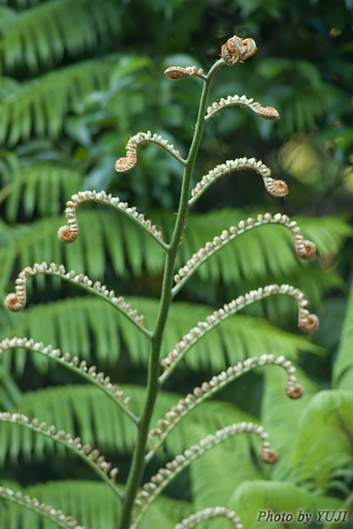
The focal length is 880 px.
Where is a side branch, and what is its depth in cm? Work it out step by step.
Pixel: (232, 309)
Edge pixels: (161, 360), (303, 294)
Size in the image = √((303 - 161)² + (360 - 294)²) = 157 px
Actual size ≈ 15.0 cm
Depth = focal length × actual size / size in the image = 880 × 15.0 / 157 = 84.1 cm
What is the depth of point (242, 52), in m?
0.741
